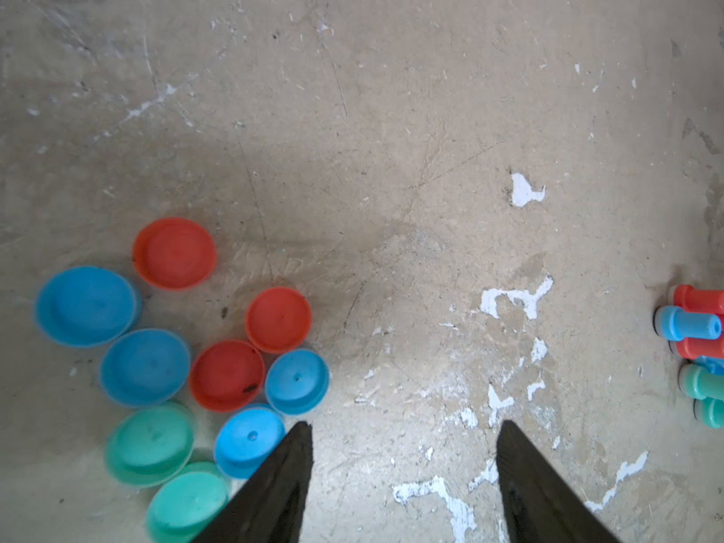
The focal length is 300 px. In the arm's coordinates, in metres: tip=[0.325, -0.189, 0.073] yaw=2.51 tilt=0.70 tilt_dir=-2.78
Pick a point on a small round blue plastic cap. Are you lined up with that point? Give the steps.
Small round blue plastic cap: at (87, 308)
Where the gripper would land if lowered vertically: (357, 389)
Error right in the picture ≈ -0.099 m
Error up in the picture ≈ 0.038 m
Picture right, in the arm's axes = (cos(yaw), sin(yaw)) = (cos(2.51), sin(2.51)) = (-0.807, 0.590)
Picture up, in the arm's axes = (-sin(yaw), cos(yaw)) = (-0.590, -0.807)
Move = error right × picture right + error up × picture up = -0.099 × (-0.807, 0.590) + 0.038 × (-0.590, -0.807) = (0.057, -0.089) m
Goal = tip + move = (0.325, -0.189) + (0.057, -0.089) = (0.382, -0.278) m
Distance to move = √(0.057² + (-0.089)²) = 0.106 m
Lined up (within 0.02 m)? 0.106 ≥ 0.02, so no
